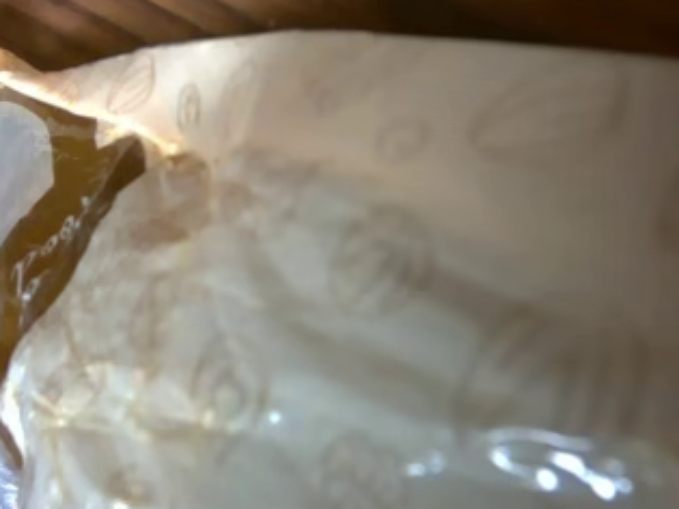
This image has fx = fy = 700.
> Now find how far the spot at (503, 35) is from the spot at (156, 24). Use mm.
The distance is about 49 millimetres.
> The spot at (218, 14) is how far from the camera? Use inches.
The spot at (218, 14) sits about 3.5 inches away.
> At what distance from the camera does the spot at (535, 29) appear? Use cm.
7.0 centimetres from the camera.
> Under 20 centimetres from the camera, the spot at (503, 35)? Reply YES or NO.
YES.
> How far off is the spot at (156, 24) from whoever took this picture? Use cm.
About 9.6 centimetres.
